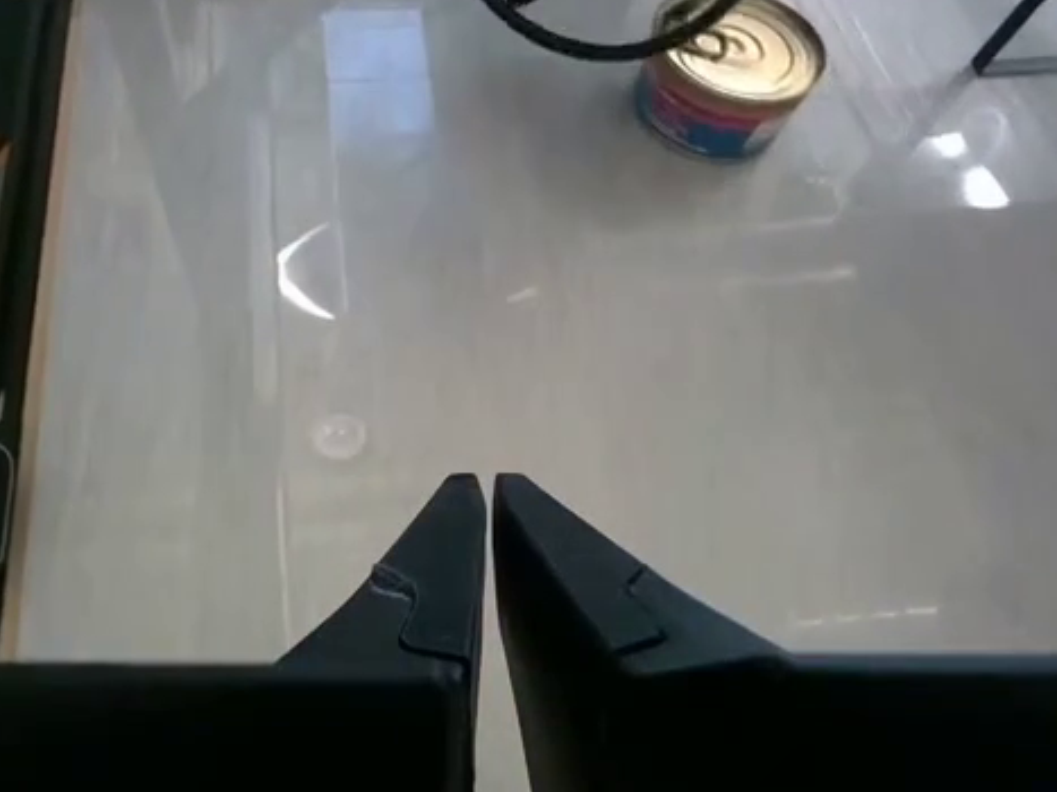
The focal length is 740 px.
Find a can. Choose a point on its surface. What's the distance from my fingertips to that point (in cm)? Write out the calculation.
Where the fingertips would meet: at (501, 517), depth ~ 10.9 cm
Can: at (723, 89), depth ~ 35.5 cm
Ahead = object depth - fingertip depth = 35.5 - 10.9 = 24.6 cm
Right of the fingertips ~ 13.1 cm
Down from the fingertips ~ -16.5 cm
Straight-line distance = sqrt(ahead**2 + right**2 + down**2) = sqrt(24.6**2 + 13.1**2 + (-16.5)**2) = 32.4 cm
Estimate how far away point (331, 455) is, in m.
0.289
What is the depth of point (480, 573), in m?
0.075
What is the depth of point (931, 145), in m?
0.403
